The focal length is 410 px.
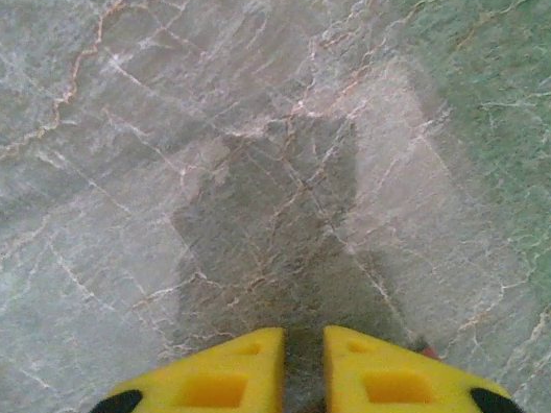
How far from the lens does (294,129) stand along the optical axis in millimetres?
91

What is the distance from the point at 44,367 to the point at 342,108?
0.298 feet

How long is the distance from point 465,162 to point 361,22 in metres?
0.039

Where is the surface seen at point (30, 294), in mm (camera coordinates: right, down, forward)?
(-56, 20, 97)

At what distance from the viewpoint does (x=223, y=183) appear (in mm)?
93

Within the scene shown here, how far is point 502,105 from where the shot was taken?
0.089 m

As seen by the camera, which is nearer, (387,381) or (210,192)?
(387,381)

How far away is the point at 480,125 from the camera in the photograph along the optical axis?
89 mm

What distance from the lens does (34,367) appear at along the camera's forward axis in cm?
9.9

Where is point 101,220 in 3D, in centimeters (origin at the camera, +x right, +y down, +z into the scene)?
(-3.9, 0.3, 9.5)

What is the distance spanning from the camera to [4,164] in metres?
0.094

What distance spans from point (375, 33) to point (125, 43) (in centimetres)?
5.5

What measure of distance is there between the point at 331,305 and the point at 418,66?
2.29 inches

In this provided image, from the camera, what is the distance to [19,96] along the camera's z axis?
0.093 metres

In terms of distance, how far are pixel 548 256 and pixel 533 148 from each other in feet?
0.084

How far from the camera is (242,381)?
0.071 m

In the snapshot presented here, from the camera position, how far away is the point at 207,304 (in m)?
0.096

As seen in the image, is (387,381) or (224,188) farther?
(224,188)

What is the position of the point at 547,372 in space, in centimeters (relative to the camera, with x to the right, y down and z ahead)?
(6.5, 4.0, 9.5)
